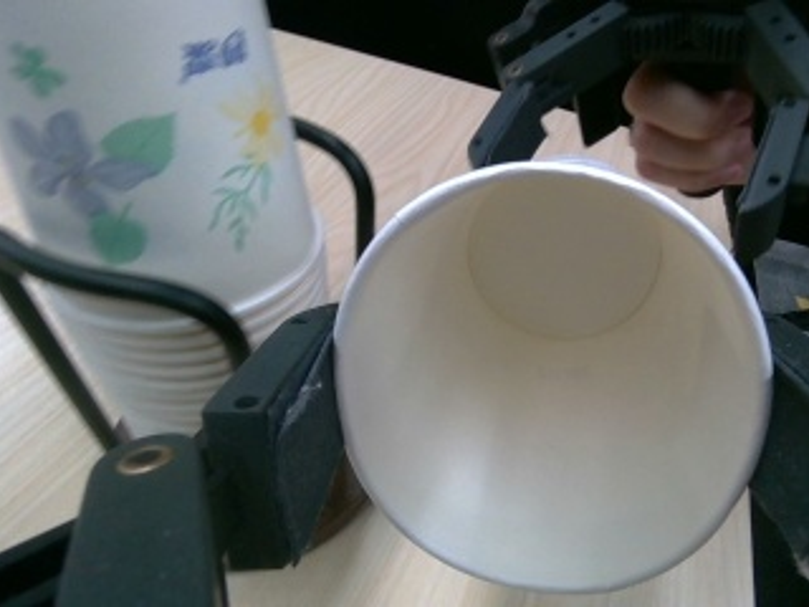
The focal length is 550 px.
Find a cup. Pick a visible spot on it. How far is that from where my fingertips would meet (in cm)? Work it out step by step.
Where the fingertips would meet: pixel (522, 340), depth ≈ 11.4 cm
Cup: pixel (554, 362), depth ≈ 13.4 cm
Forward = object depth - fingertip depth = 13.4 - 11.4 = 2.0 cm
Right of the fingertips ≈ 1.0 cm
Down from the fingertips ≈ 0.7 cm
Distance = √(forward² + right² + down²) = √(2.0² + 1.0² + 0.7²) = 2.3 cm
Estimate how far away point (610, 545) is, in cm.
8.9
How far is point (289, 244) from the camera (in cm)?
14.2
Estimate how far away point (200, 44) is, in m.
0.10
